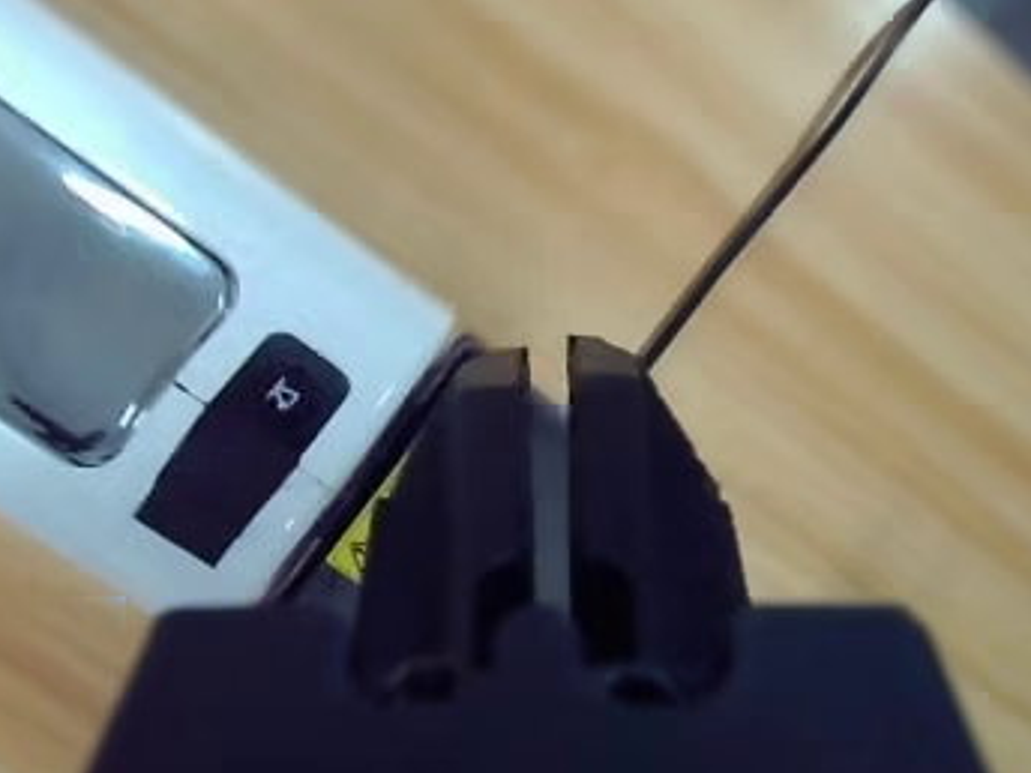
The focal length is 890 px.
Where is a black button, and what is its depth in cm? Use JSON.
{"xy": [247, 444], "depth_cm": 17.9}
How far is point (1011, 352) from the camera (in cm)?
46.2
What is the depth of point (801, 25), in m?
0.44
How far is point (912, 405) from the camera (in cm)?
45.1
